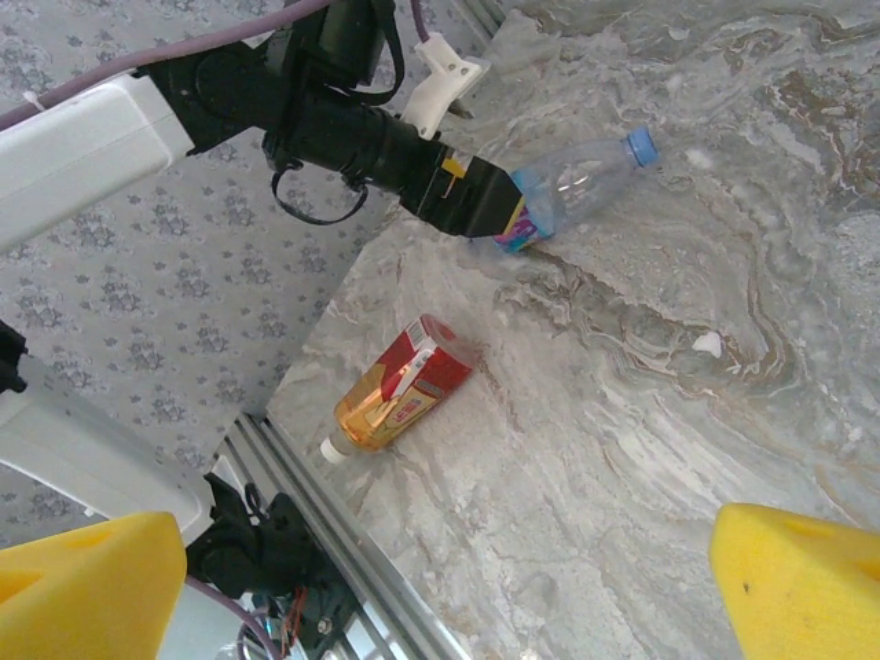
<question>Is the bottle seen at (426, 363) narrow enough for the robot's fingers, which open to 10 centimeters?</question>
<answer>Yes</answer>
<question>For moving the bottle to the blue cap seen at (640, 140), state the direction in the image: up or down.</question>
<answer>Up</answer>
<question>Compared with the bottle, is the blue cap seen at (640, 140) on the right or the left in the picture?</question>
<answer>Right</answer>
